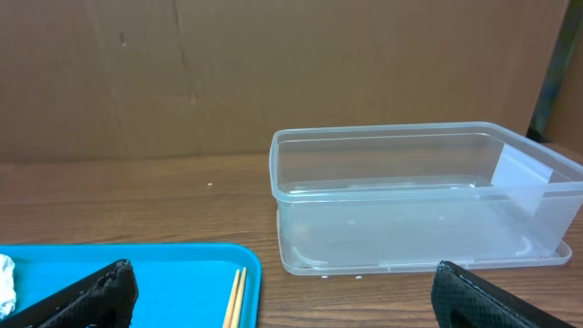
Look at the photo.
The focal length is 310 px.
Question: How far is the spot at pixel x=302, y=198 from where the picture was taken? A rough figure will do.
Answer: About 28 cm

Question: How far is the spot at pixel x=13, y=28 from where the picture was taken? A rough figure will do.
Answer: About 51 cm

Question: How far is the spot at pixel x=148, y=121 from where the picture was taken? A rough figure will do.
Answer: About 60 cm

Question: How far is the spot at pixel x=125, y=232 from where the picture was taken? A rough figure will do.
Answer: About 41 cm

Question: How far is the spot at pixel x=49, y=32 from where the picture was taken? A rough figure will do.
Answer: About 52 cm

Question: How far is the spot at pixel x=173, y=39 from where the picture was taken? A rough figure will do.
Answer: About 53 cm

